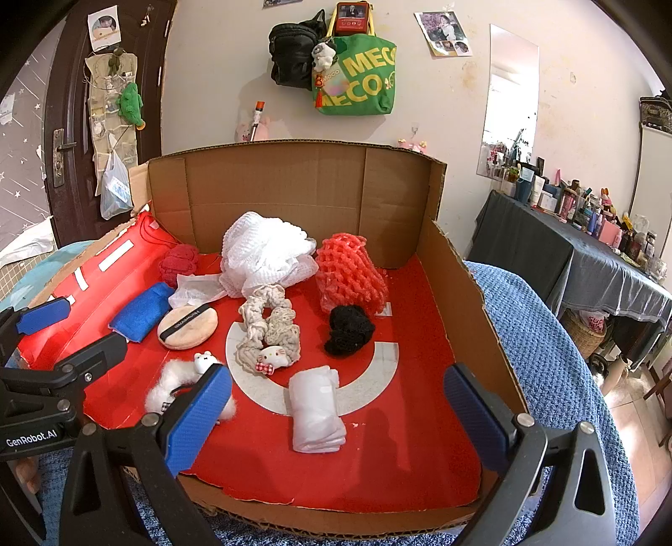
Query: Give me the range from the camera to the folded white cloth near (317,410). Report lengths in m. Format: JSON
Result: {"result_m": 0.129}
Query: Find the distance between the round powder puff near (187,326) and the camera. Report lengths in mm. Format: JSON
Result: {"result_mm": 178}
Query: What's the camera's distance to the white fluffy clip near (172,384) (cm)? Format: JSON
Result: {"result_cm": 13.4}
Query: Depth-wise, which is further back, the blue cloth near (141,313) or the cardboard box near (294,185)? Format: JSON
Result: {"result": "cardboard box"}
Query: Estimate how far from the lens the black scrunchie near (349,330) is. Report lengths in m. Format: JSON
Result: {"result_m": 0.177}
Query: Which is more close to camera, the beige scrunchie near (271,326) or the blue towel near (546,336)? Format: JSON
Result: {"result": "beige scrunchie"}
